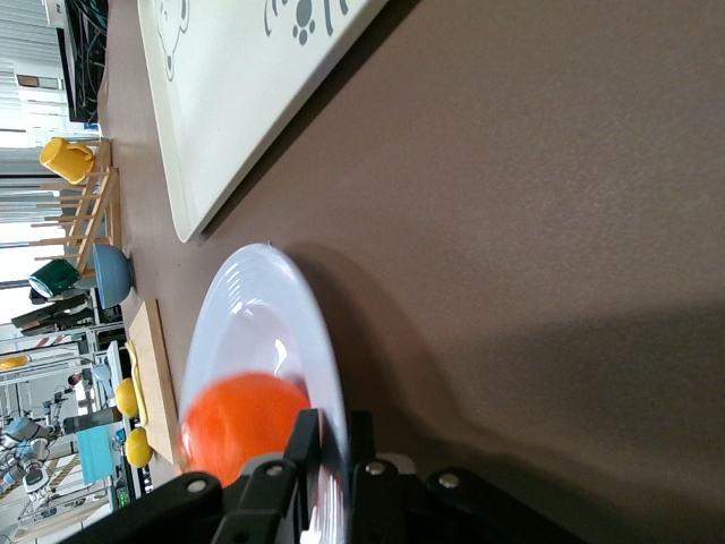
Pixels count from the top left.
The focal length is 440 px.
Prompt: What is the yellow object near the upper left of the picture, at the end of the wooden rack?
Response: A yellow mug.

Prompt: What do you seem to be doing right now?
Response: I seem to be gripping the rim of a plate with an orange item on it, either to move it or set it down.

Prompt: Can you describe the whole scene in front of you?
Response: The view is turned sideways and shows a brownish table with a pale plate holding a shiny orange item next to my black gripper, and a white tray with grey animal drawings. Further back are a wooden rack with mugs, a blue bowl, and a wooden board with yellow fruit-like items near it. Behind the table is a cluttered, lab-like room with robot arms, metal frames and bright windows.

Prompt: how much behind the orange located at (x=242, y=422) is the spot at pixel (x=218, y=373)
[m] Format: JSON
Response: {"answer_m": 0.095}

